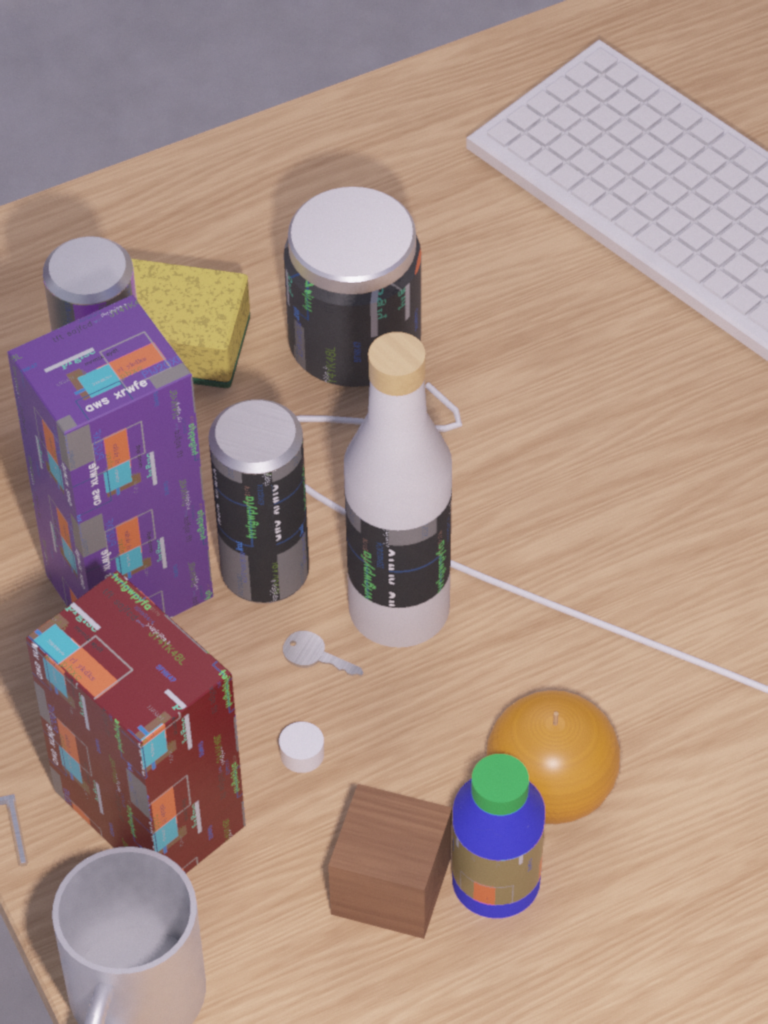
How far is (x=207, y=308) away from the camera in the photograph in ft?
5.97

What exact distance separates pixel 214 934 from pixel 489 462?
0.36m

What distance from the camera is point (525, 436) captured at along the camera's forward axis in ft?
5.94

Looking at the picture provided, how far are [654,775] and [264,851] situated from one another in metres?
0.23

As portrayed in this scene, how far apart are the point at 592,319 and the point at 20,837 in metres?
0.51

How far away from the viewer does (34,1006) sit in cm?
250.7

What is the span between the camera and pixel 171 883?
5.071ft

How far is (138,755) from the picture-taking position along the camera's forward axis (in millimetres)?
1507

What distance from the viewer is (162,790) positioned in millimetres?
1544

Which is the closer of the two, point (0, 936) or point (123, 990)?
point (123, 990)

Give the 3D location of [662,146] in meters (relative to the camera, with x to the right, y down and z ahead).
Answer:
(0.184, -0.241, 1.933)

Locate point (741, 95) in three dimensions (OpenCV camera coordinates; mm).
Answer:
(242, -282, 1985)

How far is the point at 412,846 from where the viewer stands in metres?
1.57

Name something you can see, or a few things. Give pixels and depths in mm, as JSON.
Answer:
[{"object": "box", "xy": [138, 725], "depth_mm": 1501}, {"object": "jar", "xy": [350, 281], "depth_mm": 1753}]

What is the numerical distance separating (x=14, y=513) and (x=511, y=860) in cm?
40.9

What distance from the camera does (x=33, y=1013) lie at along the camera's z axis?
250.3 cm

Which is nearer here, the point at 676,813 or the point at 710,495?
the point at 676,813

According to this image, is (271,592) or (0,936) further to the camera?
(0,936)
